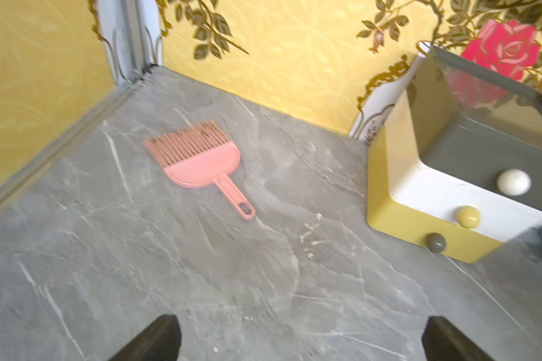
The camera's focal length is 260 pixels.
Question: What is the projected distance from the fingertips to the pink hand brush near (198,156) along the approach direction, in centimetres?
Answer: roughly 33.1 centimetres

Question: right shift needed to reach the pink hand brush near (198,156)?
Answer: no

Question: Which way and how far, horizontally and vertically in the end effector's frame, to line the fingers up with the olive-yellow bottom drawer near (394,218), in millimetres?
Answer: right: 153 millimetres, then down: 142 millimetres

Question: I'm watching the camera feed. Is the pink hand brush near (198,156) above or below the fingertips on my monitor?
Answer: above

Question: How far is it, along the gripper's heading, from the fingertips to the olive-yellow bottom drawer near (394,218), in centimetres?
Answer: roughly 27.8 centimetres

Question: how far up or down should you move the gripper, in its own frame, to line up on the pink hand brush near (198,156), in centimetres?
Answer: down: 6.4 centimetres

